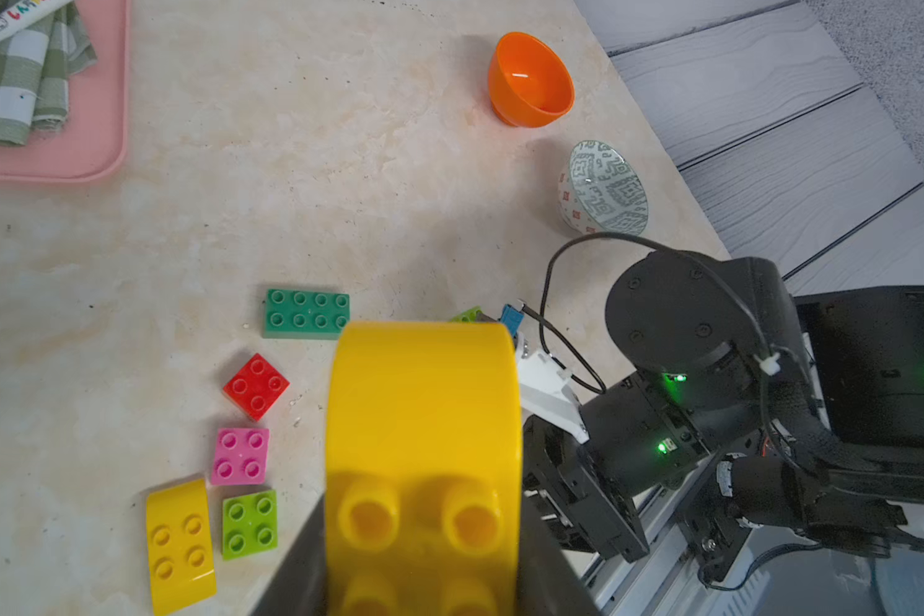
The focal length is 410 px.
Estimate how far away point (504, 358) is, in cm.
7.3
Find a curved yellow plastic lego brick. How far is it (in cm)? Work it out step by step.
Pixel: (420, 419)
Edge pixels: (325, 469), (522, 469)
Apparent size = 522 - 325 = 197 px
True size: about 3.2 cm
Depth = focal length * true size / apparent size = 410 * 3.2 / 197 = 6.7 cm
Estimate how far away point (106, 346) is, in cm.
26.8
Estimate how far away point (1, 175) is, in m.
0.267
